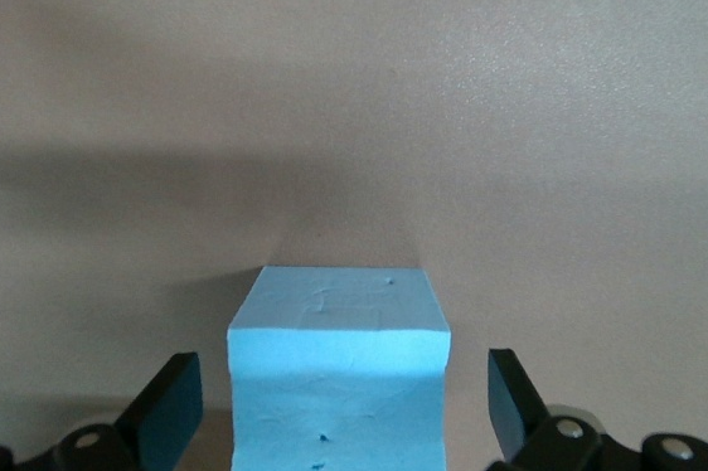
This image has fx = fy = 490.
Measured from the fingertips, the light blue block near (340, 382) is 3.9 cm away.
